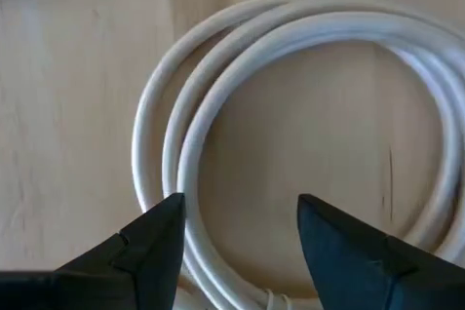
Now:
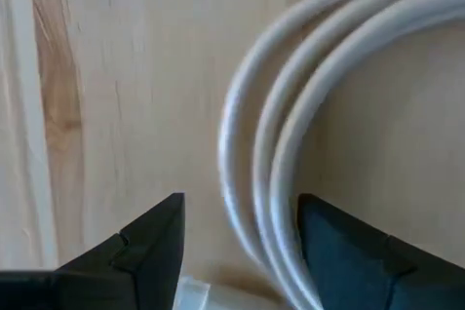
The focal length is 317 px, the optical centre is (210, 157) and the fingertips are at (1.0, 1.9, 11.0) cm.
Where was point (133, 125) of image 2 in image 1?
[36, 145]
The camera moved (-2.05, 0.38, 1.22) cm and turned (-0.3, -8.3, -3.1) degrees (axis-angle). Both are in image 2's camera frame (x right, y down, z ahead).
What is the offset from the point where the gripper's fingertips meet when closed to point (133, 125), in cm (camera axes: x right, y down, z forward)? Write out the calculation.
Same point in image 1: (36, 145)
Lens distortion: small
Without the rotation = (36, 145) rotated by (0.3, 8.3, 3.1) degrees = (93, 137)
Disparity in x = 93 − 133 = -40 px
Pixels from centre = 93 − 210 = -117 px
Depth = (focal length × move right − pixels from centre × move ahead) ÷ disparity = (317 × (-2.05) − (-117) × 1.22) ÷ (-40) = (-649.85 − (-142.74)) ÷ (-40) = -507.11 ÷ (-40) = 12.7 cm
Right of the camera = (x − centre x) × depth ÷ focal length = (133 − 210) × 12.7 ÷ 317 = -3.1 cm
Down from the camera = (y − centre y) × depth ÷ focal length = (125 − 157) × 12.7 ÷ 317 = -1.3 cm
Offset = (right, down, depth) − fingertips = (-3.1, -1.3, 12.7) − (1.0, 1.9, 11.0) = (-4.1, -3.2, 1.7) cm
Between the fingers? no
